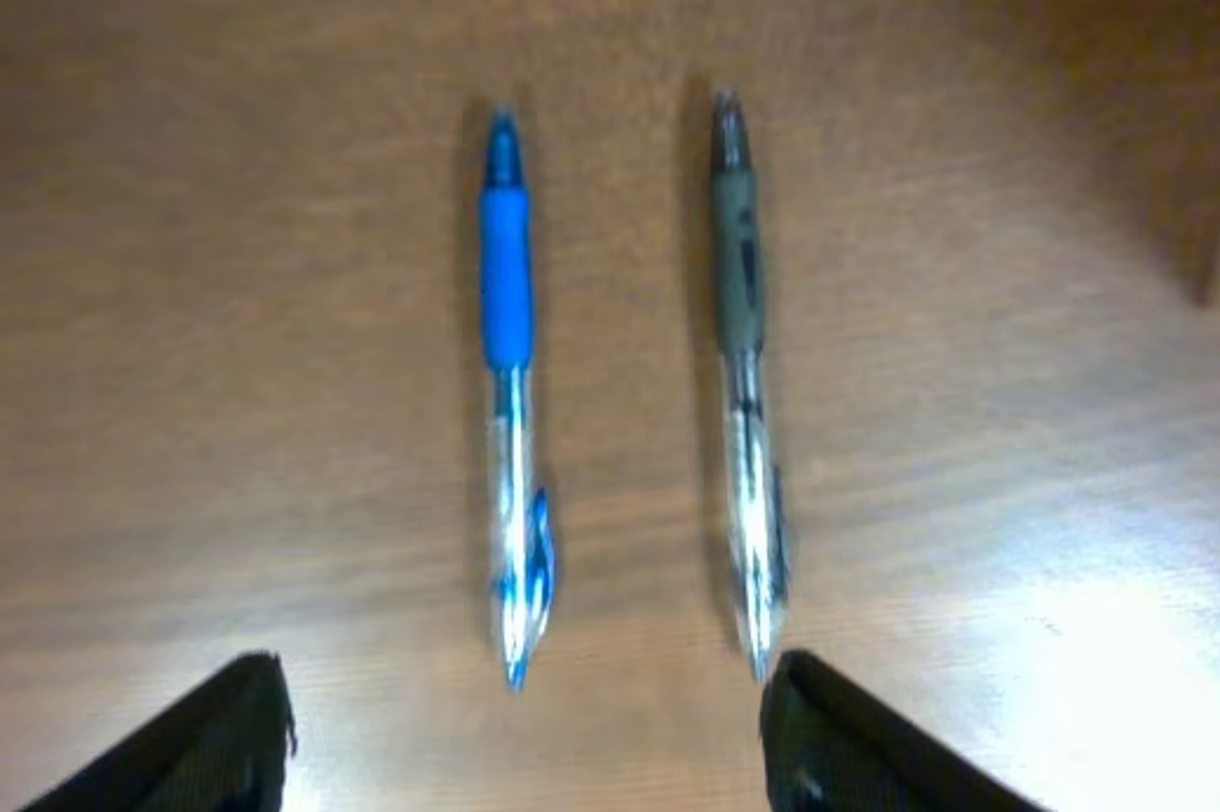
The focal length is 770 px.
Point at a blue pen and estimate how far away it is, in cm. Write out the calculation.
Location: (524, 564)
Edge pixels: (506, 111), (526, 669)
Apparent size = √((526 − 506)² + (669 − 111)²) = 558 px
Actual size ≈ 14.5 cm
Distance from the camera = focal length × actual size ÷ apparent size = 770 × 14.5 ÷ 558 = 20.0 cm
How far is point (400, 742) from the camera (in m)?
0.225
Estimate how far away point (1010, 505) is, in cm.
19.5
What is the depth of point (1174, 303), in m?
0.179
